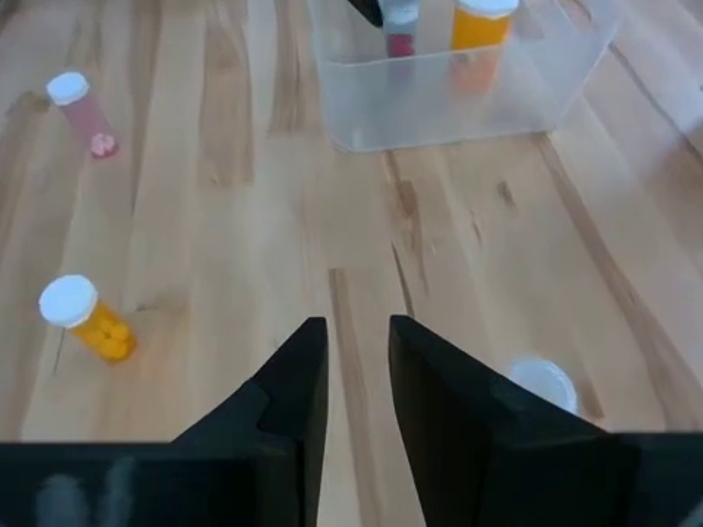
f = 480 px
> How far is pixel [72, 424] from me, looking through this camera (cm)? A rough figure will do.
25cm
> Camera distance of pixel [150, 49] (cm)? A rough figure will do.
44cm
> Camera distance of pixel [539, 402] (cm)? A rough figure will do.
7cm
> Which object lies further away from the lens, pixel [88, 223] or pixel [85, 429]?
pixel [88, 223]
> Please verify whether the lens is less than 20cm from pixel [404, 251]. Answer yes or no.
no
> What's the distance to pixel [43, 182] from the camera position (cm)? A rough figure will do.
35cm
